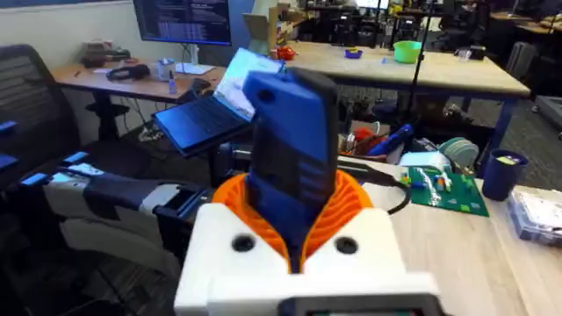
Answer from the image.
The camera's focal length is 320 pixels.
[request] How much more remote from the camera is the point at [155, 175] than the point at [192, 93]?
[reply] approx. 80 centimetres
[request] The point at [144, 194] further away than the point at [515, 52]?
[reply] no
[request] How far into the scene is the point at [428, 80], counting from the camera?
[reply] approx. 200 centimetres
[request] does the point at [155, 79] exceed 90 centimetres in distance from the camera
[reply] yes
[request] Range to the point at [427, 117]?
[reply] approx. 228 centimetres
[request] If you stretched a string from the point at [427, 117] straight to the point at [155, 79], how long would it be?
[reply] approx. 180 centimetres
